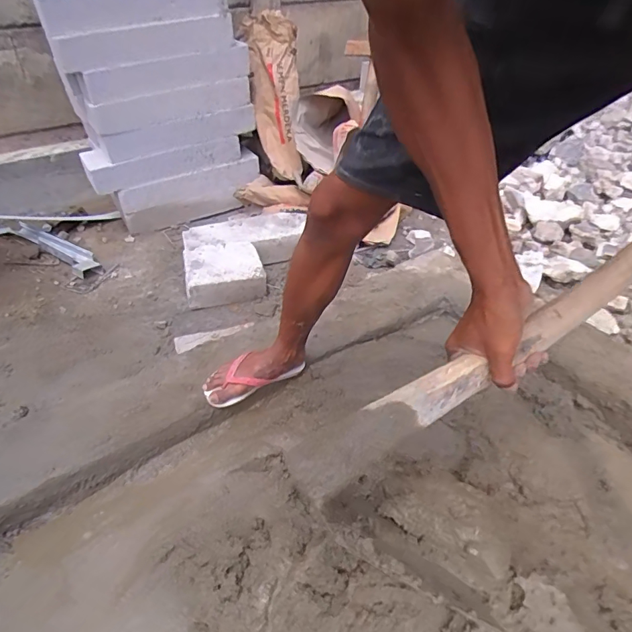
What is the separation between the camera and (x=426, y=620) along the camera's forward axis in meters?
0.595

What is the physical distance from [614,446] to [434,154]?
87.4cm

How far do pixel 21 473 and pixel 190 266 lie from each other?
73.4 centimetres

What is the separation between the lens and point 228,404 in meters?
0.947

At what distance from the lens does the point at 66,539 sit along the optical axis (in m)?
0.778

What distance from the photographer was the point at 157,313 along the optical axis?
1.320 m

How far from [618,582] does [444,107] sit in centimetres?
80.0

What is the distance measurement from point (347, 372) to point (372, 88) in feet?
4.672

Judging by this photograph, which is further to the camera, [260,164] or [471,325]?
[260,164]

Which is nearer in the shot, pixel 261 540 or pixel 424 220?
pixel 261 540

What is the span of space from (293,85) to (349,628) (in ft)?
5.712

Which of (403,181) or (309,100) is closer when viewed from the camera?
(403,181)

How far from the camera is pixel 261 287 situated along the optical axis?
1371 mm

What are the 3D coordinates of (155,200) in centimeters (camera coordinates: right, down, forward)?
(-63.1, -45.1, 170.6)

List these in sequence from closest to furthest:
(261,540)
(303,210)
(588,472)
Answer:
(261,540)
(588,472)
(303,210)

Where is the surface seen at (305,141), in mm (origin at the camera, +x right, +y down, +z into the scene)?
(-43, -659, 1711)

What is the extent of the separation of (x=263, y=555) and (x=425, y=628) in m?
0.272

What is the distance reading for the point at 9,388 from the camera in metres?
1.077

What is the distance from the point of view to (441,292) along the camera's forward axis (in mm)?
1290

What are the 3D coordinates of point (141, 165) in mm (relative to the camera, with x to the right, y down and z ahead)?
(-644, -553, 1612)

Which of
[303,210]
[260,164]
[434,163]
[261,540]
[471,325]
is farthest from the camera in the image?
[260,164]

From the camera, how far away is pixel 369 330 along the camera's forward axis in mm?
1147

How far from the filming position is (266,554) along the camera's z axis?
717mm
